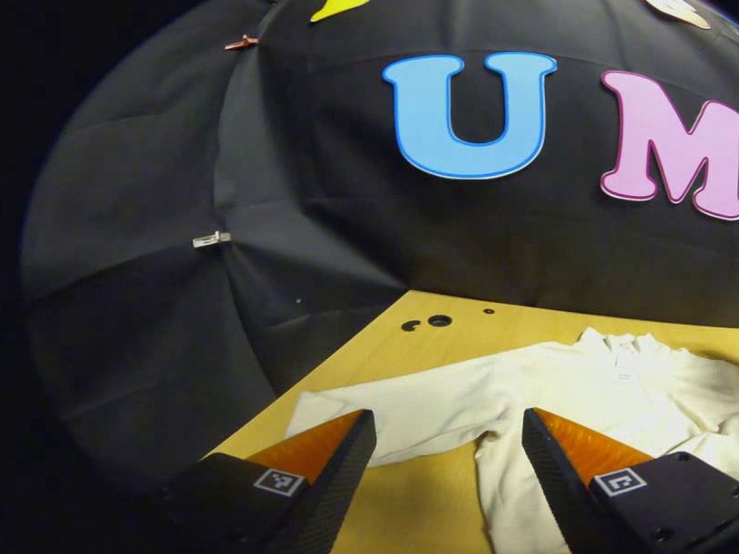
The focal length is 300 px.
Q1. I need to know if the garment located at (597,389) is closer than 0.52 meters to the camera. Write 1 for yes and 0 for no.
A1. 1

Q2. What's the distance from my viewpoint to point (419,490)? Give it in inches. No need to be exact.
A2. 9 inches.

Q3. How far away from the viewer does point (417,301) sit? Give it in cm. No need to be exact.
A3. 71 centimeters.

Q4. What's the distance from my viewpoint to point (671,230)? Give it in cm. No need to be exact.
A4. 32 centimeters.

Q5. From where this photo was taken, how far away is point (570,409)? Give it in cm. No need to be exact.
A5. 27 centimeters.

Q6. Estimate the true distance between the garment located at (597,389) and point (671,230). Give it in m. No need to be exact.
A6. 0.39 meters.

